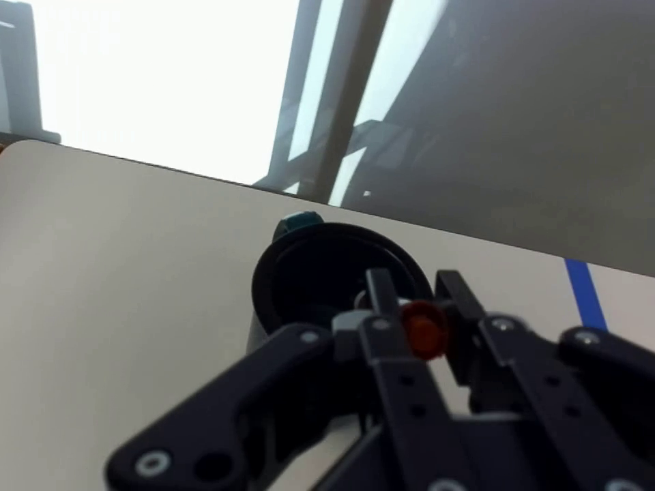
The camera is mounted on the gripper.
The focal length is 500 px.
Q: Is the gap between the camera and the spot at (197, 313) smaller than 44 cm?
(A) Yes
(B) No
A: A
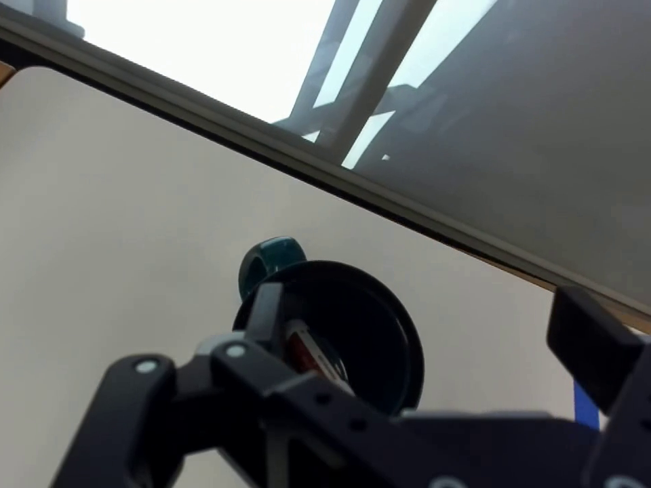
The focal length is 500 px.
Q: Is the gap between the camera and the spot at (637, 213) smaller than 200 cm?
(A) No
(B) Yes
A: B
